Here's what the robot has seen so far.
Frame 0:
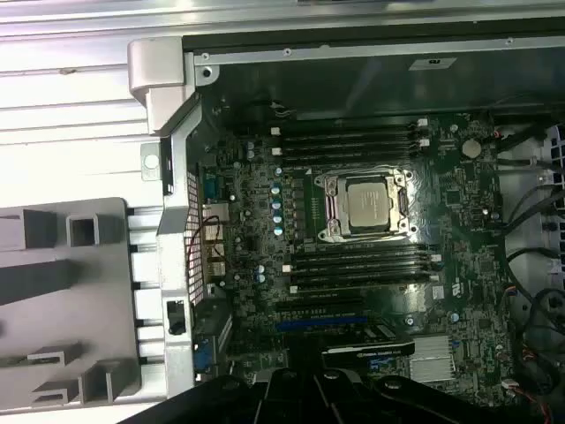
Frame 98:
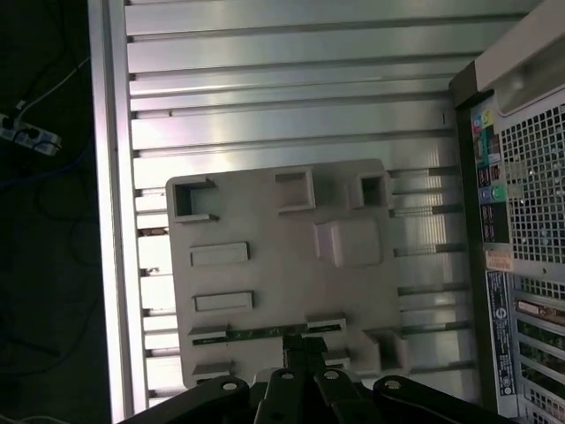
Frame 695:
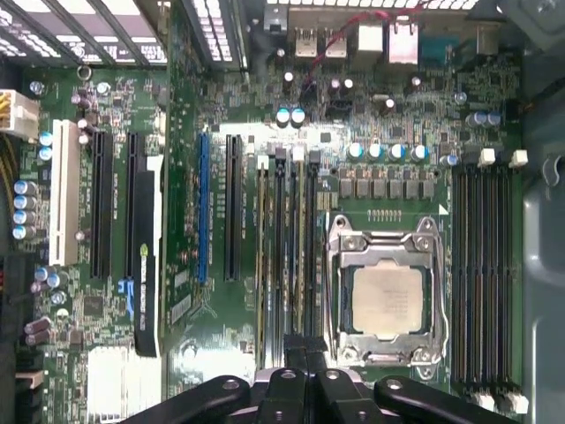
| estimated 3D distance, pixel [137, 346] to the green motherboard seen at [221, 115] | 5.6in |
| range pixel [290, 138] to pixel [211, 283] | 4.1in |
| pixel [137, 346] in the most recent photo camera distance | 6.0in |
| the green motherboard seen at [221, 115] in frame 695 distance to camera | 8.8in |
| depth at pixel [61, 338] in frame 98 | 44.6in |
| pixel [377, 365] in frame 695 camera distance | 8.5in |
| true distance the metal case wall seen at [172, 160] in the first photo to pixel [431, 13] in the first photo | 13.4in |
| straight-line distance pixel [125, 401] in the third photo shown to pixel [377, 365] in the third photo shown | 6.1in |
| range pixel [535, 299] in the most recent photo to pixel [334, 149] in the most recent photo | 6.2in |
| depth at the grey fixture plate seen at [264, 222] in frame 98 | 13.5in |
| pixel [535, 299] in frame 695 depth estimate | 8.5in |
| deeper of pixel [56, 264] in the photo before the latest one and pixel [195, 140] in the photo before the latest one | pixel [56, 264] in the photo before the latest one |
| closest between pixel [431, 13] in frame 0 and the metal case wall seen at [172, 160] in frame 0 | the metal case wall seen at [172, 160] in frame 0 |
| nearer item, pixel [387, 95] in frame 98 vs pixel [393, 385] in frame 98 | pixel [393, 385] in frame 98 |
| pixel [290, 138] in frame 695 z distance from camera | 8.8in |
